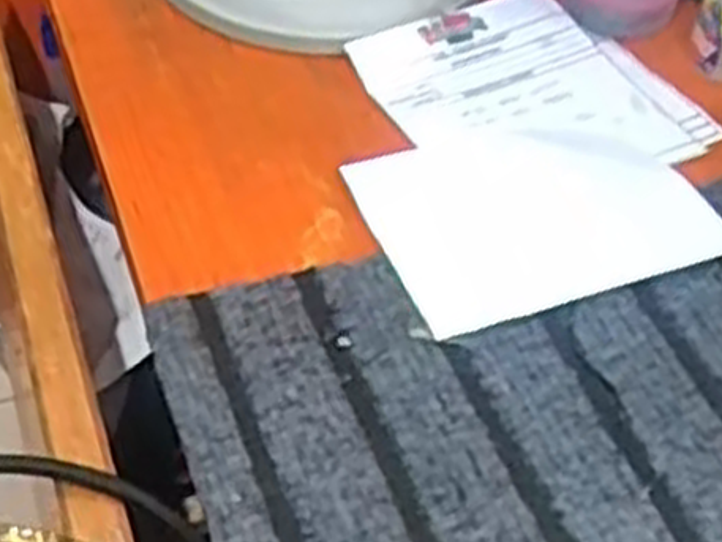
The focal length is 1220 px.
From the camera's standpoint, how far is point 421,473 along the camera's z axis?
364mm

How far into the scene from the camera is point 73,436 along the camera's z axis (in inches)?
14.52

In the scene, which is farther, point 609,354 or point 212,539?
point 609,354

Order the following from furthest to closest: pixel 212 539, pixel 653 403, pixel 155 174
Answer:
pixel 155 174, pixel 653 403, pixel 212 539

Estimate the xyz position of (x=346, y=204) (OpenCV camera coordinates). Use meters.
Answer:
(-0.005, -0.024, 0.442)

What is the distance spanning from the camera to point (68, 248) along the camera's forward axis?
53.3 cm

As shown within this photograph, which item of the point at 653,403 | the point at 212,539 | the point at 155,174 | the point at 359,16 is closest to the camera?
the point at 212,539

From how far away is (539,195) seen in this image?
1.474 feet

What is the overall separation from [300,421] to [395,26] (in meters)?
0.201

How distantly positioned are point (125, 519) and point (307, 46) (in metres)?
0.227

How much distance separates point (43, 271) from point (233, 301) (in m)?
0.065

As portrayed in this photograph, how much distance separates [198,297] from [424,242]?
81 millimetres

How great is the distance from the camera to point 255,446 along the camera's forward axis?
36.5 centimetres

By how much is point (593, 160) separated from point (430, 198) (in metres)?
0.069

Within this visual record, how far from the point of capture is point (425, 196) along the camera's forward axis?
44.2 cm

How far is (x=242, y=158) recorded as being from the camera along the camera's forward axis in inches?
18.03

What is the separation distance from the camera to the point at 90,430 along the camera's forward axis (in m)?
0.376

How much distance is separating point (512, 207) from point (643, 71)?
0.361 feet

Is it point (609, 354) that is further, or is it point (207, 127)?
point (207, 127)

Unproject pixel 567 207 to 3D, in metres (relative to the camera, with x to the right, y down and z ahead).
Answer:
(0.073, -0.023, 0.444)

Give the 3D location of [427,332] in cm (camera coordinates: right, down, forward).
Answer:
(2.1, 1.9, 39.9)

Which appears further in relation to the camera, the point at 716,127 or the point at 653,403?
the point at 716,127

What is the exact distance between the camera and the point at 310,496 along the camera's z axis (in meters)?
0.355
